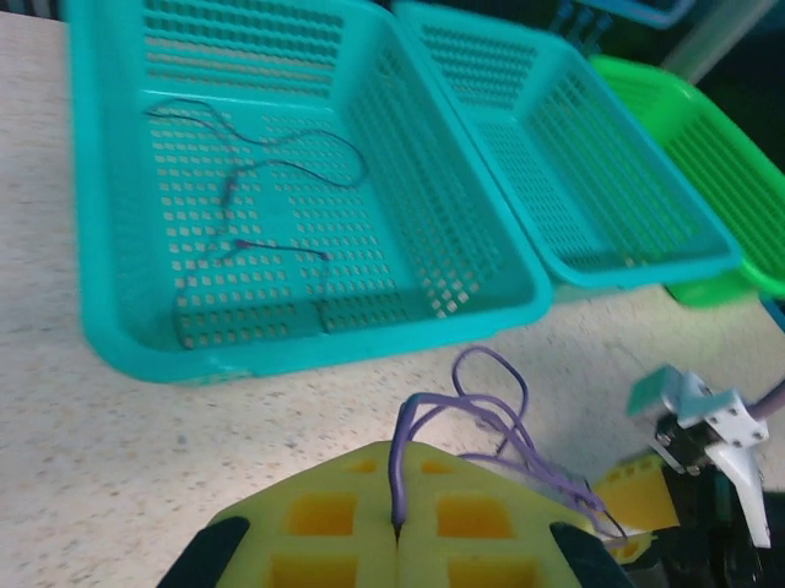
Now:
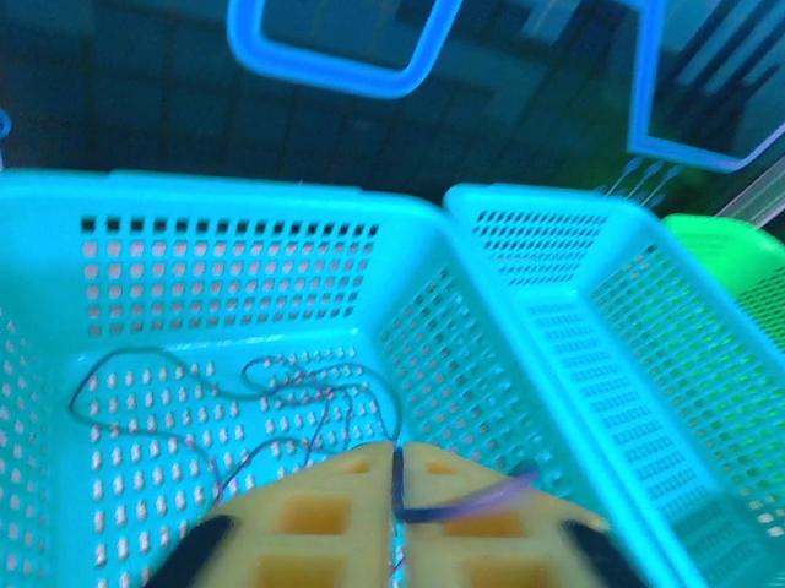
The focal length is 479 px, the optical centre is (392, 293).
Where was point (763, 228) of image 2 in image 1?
[695, 85]
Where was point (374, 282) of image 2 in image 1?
[344, 71]
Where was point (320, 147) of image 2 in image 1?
out of view
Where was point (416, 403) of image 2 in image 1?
[370, 150]
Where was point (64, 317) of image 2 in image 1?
[133, 56]
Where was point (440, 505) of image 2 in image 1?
on the gripper
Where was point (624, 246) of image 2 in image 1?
[554, 77]
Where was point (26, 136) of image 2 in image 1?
out of view
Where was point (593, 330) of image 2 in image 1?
[526, 146]
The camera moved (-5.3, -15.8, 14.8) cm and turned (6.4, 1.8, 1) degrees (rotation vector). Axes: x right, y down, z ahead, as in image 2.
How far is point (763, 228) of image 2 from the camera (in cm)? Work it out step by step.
In image 1: (695, 85)
Lens distortion: small
Corrected for the turn = (695, 85) rotated by (-6.4, -1.8, -1) degrees = (660, 144)
Disparity in x = 660 − 763 = -103 px
Pixels from centre = 660 − 392 = 268 px
Depth = (focal length × move right − pixels from centre × move ahead) / disparity = (479 × (-5.3) − 268 × 14.8) / (-103) = (-2538.7 − 3966.4) / (-103) = -6505.1 / (-103) = 63.2 cm
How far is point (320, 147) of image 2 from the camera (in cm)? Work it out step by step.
In image 1: out of view, so can't triangulate
Depth ≈ 33.6 cm
